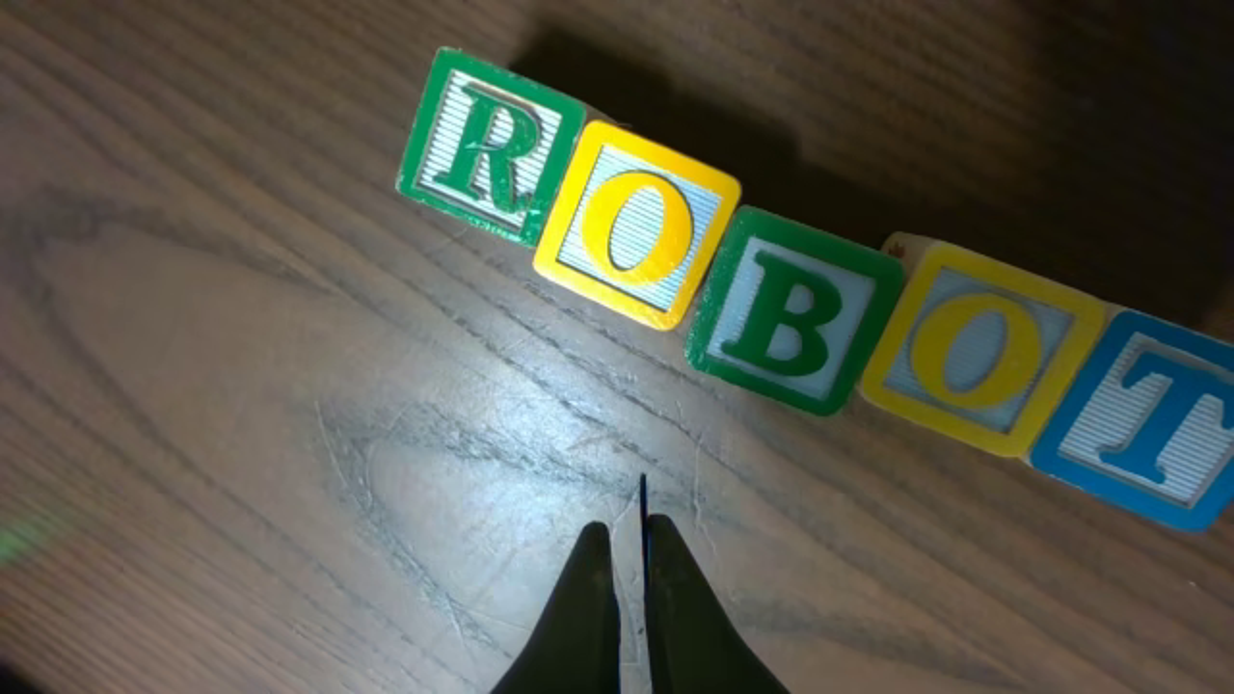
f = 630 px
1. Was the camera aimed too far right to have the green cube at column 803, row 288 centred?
no
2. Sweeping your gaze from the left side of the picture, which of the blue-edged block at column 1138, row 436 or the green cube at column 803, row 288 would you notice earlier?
the green cube
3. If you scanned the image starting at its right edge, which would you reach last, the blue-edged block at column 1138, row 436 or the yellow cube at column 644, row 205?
the yellow cube
